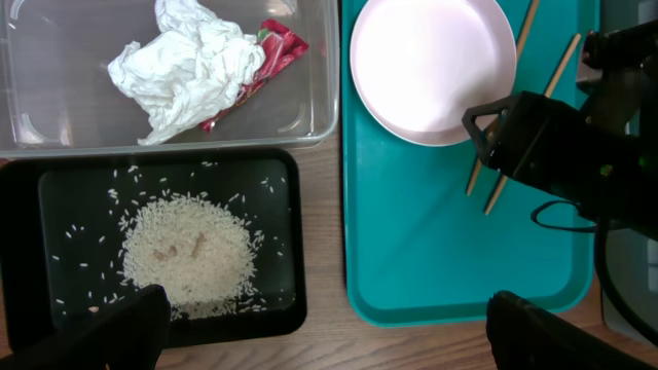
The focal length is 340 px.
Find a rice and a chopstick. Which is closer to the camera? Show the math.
Rice: pixel (202, 268), depth ≈ 35.4 cm
Chopstick: pixel (558, 73), depth ≈ 39.1 cm
Comparison: 35.4 < 39.1
Answer: rice
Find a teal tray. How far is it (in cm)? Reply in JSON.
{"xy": [437, 255], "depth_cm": 38.9}
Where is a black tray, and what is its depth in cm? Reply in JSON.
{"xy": [53, 189], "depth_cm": 33.1}
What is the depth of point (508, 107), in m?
0.275
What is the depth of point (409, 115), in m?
0.370
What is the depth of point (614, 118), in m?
0.235
